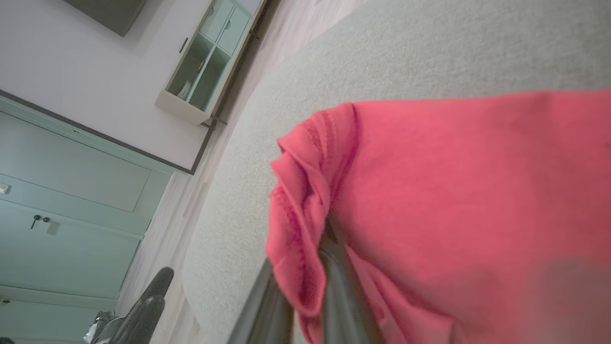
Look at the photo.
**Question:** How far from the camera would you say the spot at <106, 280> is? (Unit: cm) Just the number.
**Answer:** 226

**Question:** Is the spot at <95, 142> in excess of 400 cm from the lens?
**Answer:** no

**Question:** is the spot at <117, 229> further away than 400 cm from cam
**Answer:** no

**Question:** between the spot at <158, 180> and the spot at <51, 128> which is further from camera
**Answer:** spot at <158, 180>

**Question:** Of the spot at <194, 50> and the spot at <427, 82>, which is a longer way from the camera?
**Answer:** spot at <194, 50>

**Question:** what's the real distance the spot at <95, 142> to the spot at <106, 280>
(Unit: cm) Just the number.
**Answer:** 134

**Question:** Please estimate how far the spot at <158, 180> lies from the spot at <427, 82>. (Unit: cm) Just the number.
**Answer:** 273

